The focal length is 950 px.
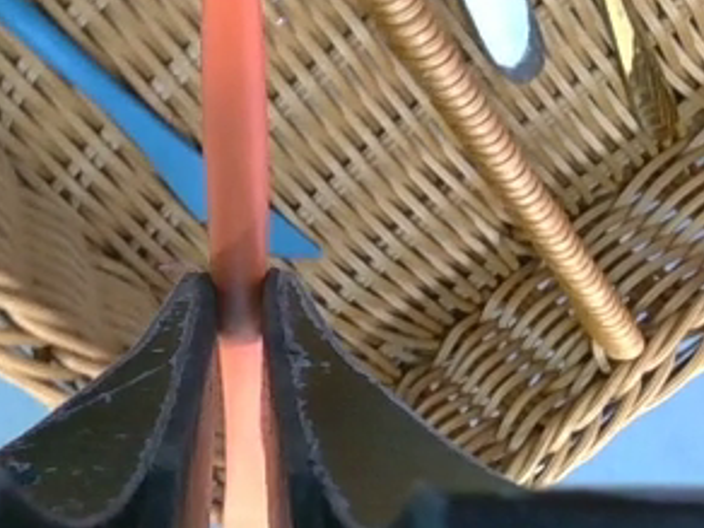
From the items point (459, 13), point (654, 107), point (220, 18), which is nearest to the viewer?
point (220, 18)

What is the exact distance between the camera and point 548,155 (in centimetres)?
27.6

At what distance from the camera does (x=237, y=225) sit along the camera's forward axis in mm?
133

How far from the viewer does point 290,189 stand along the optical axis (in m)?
0.246

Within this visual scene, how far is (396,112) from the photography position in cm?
24.6

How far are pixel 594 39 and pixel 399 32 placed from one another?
4.06 inches

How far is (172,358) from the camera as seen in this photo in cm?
10.8

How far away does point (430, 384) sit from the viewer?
0.291 meters

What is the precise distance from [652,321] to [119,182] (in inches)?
5.67

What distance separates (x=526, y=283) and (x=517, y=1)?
87 millimetres

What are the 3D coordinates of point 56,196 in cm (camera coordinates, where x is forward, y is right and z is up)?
(21.9, -7.0, 1.6)

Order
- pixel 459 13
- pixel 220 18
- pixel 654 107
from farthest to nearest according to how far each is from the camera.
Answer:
pixel 654 107, pixel 459 13, pixel 220 18

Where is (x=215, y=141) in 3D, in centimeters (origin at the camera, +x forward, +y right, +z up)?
(12.6, -1.8, 1.7)

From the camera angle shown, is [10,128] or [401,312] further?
[401,312]

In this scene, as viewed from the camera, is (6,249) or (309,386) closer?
(309,386)

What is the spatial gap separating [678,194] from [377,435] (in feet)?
0.697

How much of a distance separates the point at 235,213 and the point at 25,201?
9.6 centimetres

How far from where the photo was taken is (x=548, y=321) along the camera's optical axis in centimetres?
27.7

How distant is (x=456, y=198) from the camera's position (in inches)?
10.66

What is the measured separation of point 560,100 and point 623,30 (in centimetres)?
2.5

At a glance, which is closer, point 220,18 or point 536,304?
point 220,18

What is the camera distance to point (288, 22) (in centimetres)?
22.0

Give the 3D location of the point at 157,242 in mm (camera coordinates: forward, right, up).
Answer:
(240, -50, 6)
